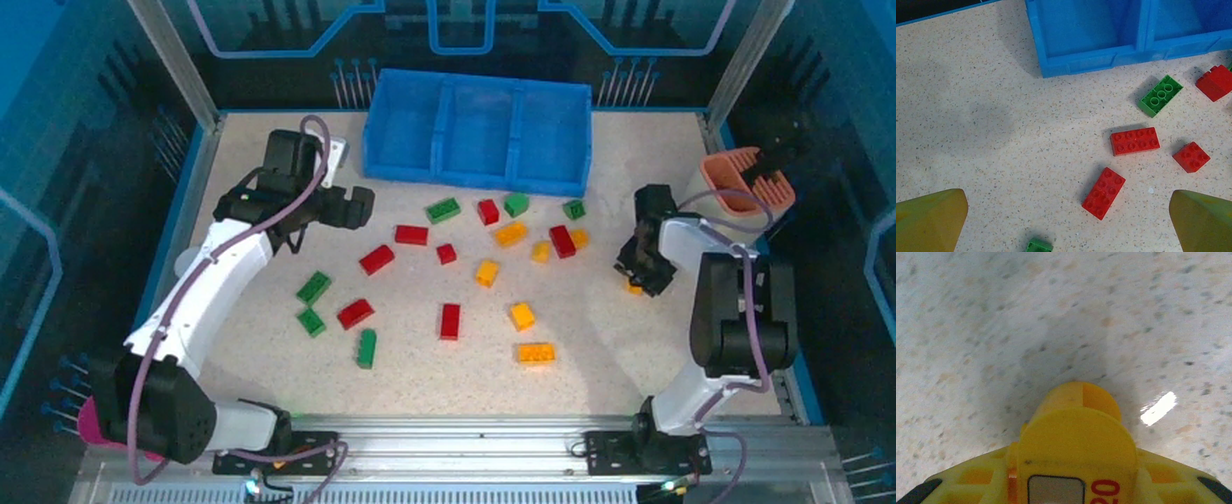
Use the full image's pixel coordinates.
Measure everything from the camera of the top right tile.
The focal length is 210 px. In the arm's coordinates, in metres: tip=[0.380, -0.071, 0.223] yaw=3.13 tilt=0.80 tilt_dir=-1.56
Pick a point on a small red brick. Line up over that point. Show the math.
Small red brick: at (1191, 156)
Where the gripper would land: (1071, 197)
Offset right in the picture ≈ 0.167 m
Offset up in the picture ≈ 0.054 m
Picture right, in the arm's axes = (cos(yaw), sin(yaw)) = (cos(3.13), sin(3.13)) = (-1.000, 0.012)
Picture up, in the arm's axes = (-sin(yaw), cos(yaw)) = (-0.012, -1.000)
Move = offset right × picture right + offset up × picture up = 0.167 × (-1.000, 0.012) + 0.054 × (-0.012, -1.000) = (-0.168, -0.052) m
New position = tip + move = (0.380, -0.071) + (-0.168, -0.052) = (0.212, -0.123) m
Distance to move = √((-0.168)² + (-0.052)²) = 0.176 m
Already lined up (within 0.02 m)? 0.176 ≥ 0.02, so no
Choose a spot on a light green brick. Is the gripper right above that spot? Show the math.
Light green brick: at (1161, 94)
Where the gripper would land: (1071, 197)
Offset right in the picture ≈ 0.139 m
Offset up in the picture ≈ 0.150 m
Picture right, in the arm's axes = (cos(yaw), sin(yaw)) = (cos(3.13), sin(3.13)) = (-1.000, 0.012)
Picture up, in the arm's axes = (-sin(yaw), cos(yaw)) = (-0.012, -1.000)
Move = offset right × picture right + offset up × picture up = 0.139 × (-1.000, 0.012) + 0.150 × (-0.012, -1.000) = (-0.141, -0.148) m
New position = tip + move = (0.380, -0.071) + (-0.141, -0.148) = (0.239, -0.219) m
Distance to move = √((-0.141)² + (-0.148)²) = 0.204 m
Lined up (within 0.02 m)? 0.204 ≥ 0.02, so no
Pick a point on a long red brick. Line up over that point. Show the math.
Long red brick: at (1104, 193)
Where the gripper would land: (1071, 197)
Offset right in the picture ≈ 0.044 m
Offset up in the picture ≈ 0.006 m
Picture right, in the arm's axes = (cos(yaw), sin(yaw)) = (cos(3.13), sin(3.13)) = (-1.000, 0.012)
Picture up, in the arm's axes = (-sin(yaw), cos(yaw)) = (-0.012, -1.000)
Move = offset right × picture right + offset up × picture up = 0.044 × (-1.000, 0.012) + 0.006 × (-0.012, -1.000) = (-0.044, -0.005) m
New position = tip + move = (0.380, -0.071) + (-0.044, -0.005) = (0.336, -0.076) m
Distance to move = √((-0.044)² + (-0.005)²) = 0.044 m
Already lined up (within 0.02 m)? 0.044 ≥ 0.02, so no
